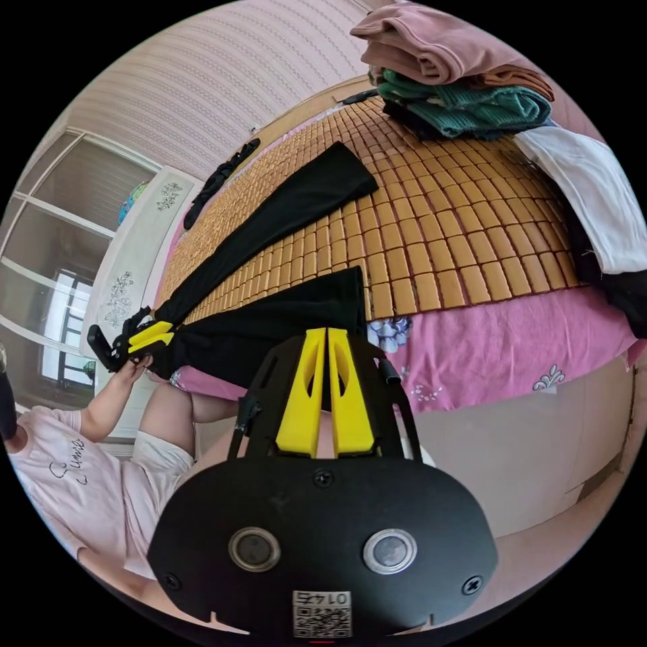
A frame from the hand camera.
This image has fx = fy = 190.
depth separation point <416, 401> to point <164, 263> - 99.6 centimetres
point <166, 393> range from camera - 53.8 centimetres
distance from camera to the pink sheet at <485, 351> - 13.8 centimetres
point <180, 412> z-depth - 51.5 centimetres
farther from lens, point <422, 479> or point <313, 209> - point <313, 209>
spatial distance point <416, 401> to the pink sheet at <485, 351> - 9.1 centimetres
point <356, 205> camera depth - 25.1 centimetres
straight-line distance point <180, 412> to point <356, 205> - 78.3 centimetres
